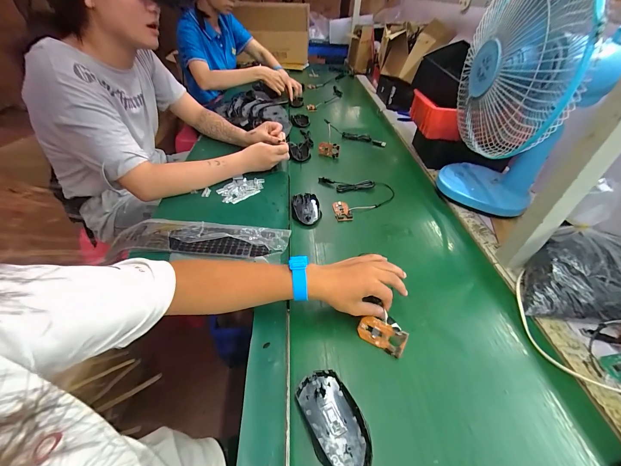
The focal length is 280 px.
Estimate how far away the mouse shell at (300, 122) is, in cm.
108.2
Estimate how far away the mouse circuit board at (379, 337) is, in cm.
40.9
